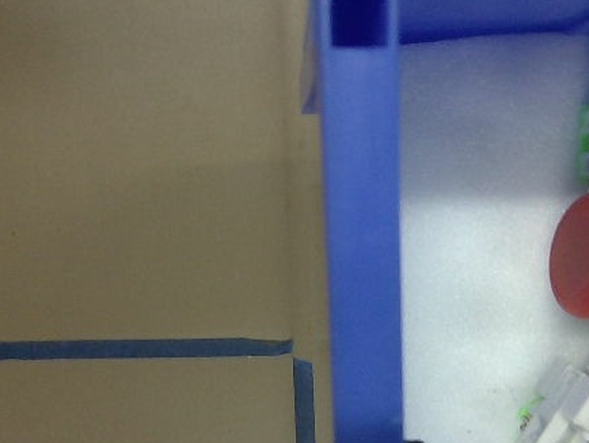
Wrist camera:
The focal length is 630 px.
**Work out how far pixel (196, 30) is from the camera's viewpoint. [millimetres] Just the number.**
307

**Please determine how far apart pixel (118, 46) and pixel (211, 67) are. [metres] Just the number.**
0.044

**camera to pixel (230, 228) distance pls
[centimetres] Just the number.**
31.5

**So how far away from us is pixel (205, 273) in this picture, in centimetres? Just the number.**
31.9

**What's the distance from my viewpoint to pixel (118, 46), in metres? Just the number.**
0.310

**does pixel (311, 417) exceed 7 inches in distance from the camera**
Yes.

